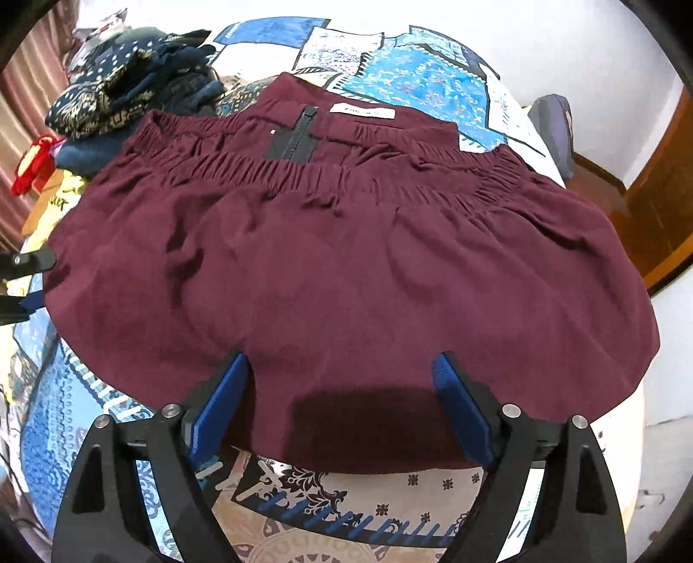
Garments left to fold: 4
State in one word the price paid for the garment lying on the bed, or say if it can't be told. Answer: Unknown
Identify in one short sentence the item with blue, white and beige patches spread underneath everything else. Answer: It is a patterned bed cover.
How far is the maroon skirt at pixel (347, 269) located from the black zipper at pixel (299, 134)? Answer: 12.2 cm
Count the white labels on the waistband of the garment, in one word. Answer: One
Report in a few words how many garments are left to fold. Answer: 4 garments
